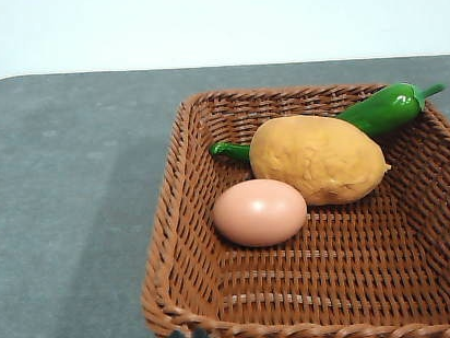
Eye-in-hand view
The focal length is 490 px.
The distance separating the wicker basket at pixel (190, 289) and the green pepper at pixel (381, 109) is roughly 21.8 centimetres.
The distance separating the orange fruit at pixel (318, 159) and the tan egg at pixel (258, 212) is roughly 6.0 centimetres.
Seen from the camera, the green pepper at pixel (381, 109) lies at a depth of 37.0 centimetres.
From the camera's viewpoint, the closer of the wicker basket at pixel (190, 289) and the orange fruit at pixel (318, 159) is the wicker basket.
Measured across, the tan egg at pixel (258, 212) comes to 4.2 centimetres.
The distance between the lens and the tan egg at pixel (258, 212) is 30.3 centimetres.
